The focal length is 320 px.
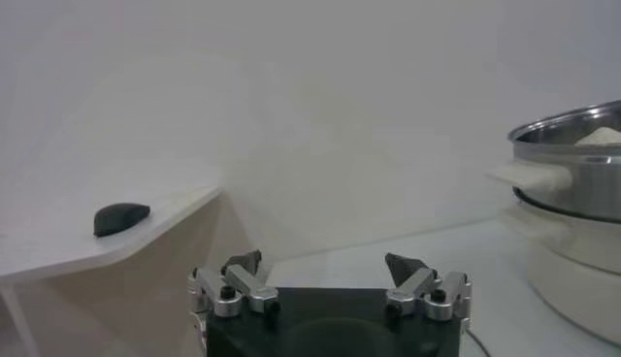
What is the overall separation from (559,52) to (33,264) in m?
0.95

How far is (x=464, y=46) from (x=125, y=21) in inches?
26.60

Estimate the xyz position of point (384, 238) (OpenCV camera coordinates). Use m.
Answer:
(0.162, 0.130, 0.714)

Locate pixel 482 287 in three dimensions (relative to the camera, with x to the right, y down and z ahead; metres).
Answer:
(0.257, 0.162, 0.477)

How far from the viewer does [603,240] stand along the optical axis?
30.6 cm

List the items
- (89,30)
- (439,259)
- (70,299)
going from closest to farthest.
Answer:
(439,259), (89,30), (70,299)

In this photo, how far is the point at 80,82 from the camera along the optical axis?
26.97 inches

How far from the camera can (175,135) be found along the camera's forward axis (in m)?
0.70

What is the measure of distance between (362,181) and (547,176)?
38.7 centimetres

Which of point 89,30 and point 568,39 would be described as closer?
point 568,39

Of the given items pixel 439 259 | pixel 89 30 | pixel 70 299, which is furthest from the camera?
pixel 70 299

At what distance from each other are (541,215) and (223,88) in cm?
58.8

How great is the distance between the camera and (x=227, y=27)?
0.63 meters

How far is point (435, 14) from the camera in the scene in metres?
0.59

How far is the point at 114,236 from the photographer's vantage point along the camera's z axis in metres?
0.51

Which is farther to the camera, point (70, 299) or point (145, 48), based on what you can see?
point (70, 299)

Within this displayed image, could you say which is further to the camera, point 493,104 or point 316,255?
point 316,255

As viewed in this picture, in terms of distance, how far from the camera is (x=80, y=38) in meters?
0.66

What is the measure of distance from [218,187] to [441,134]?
1.620ft

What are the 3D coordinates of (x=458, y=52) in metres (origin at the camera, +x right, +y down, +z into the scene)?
(0.280, -0.243, 0.606)

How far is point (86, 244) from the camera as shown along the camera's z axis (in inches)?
19.65

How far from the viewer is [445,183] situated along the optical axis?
670 millimetres

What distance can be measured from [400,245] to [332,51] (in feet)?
1.37
